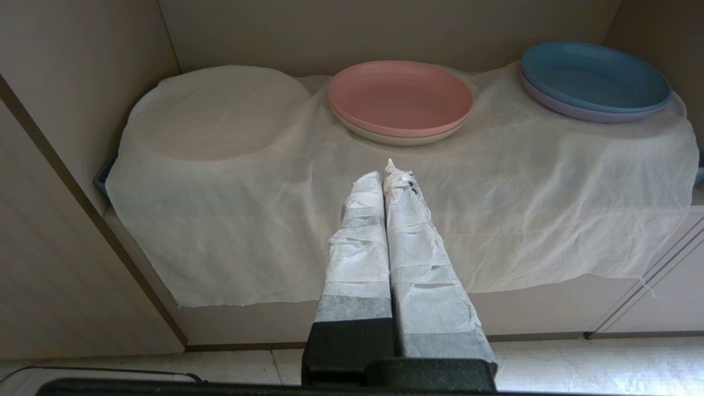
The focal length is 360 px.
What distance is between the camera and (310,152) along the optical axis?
0.426 metres

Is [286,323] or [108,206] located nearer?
[108,206]

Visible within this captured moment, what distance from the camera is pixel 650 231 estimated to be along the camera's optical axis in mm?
475

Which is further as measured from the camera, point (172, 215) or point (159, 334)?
point (159, 334)

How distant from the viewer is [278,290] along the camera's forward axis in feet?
1.728

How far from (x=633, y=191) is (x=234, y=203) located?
0.496m

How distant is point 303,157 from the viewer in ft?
1.387

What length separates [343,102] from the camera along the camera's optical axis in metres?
0.463

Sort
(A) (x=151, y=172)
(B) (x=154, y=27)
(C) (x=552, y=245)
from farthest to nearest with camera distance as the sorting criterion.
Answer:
(B) (x=154, y=27) → (C) (x=552, y=245) → (A) (x=151, y=172)

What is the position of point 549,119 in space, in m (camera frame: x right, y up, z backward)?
(0.255, 0.107, -0.458)

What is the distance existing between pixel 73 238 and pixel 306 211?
0.290 metres

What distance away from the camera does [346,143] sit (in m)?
0.431

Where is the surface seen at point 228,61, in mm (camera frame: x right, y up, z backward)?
(-225, 250, -630)

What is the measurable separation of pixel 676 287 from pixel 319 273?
0.602 metres

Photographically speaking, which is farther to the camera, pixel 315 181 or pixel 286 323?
pixel 286 323

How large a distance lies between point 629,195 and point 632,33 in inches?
12.31

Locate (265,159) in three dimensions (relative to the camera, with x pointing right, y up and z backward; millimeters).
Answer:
(-103, 49, -414)

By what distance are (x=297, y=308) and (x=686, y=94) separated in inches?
25.54

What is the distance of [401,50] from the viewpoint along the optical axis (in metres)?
0.630

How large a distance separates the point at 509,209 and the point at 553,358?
454mm

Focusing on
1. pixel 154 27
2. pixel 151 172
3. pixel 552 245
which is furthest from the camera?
pixel 154 27

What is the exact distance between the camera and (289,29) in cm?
59.8

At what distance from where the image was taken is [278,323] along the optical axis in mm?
619
